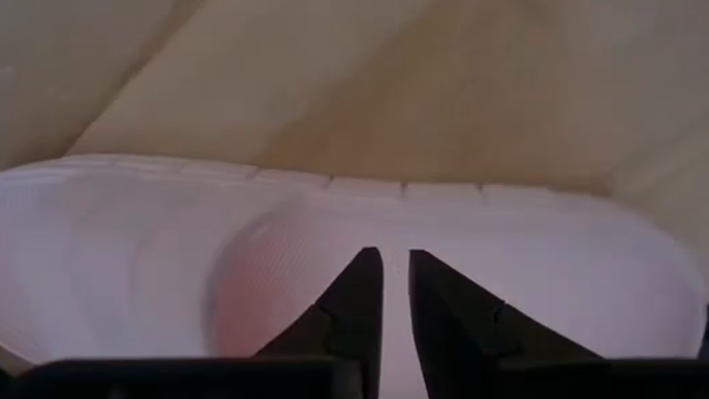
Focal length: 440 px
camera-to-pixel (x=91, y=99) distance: 15.3 cm
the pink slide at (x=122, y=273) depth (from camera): 16.5 cm
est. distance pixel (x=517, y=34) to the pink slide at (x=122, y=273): 16.3 cm
